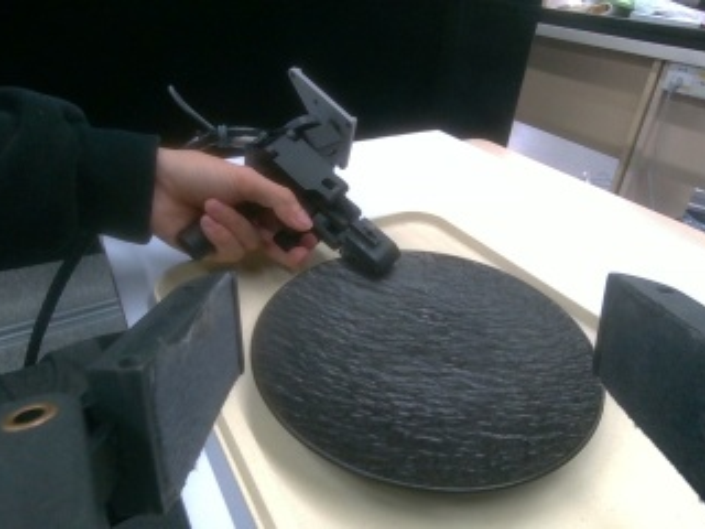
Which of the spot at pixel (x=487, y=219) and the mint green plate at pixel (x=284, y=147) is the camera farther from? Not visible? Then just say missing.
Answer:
missing
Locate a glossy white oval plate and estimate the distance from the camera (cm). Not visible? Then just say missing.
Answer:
missing
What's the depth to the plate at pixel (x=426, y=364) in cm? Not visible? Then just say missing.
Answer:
28.8cm.
